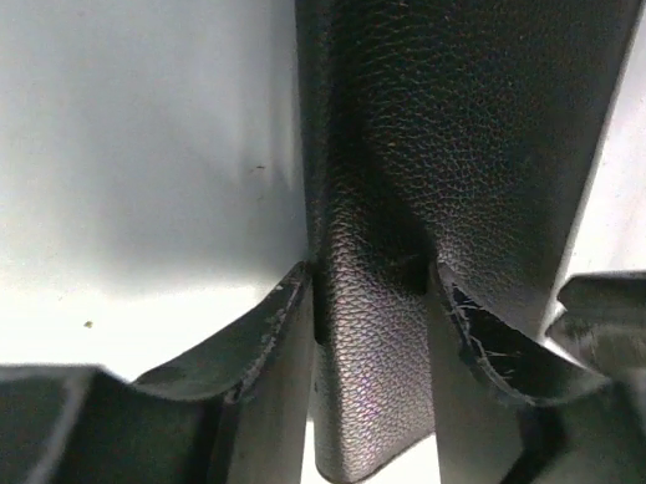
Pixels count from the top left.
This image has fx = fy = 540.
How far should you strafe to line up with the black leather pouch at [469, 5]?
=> Right by 25 mm.
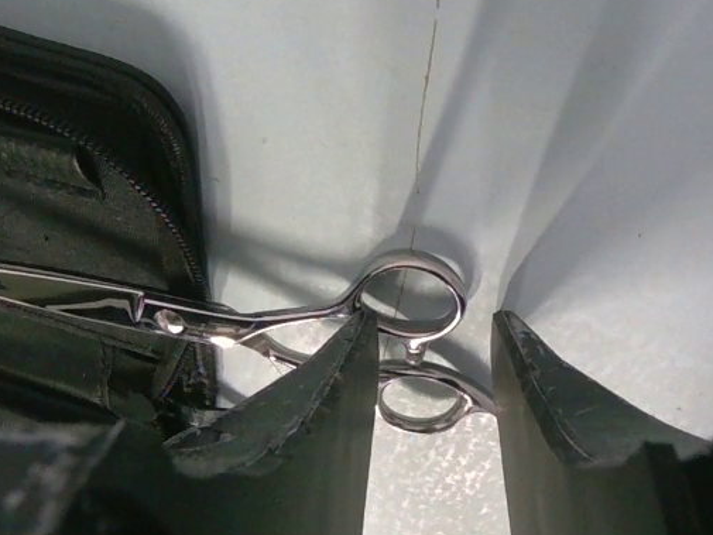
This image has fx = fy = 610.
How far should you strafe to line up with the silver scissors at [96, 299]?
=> Left by 93 mm.
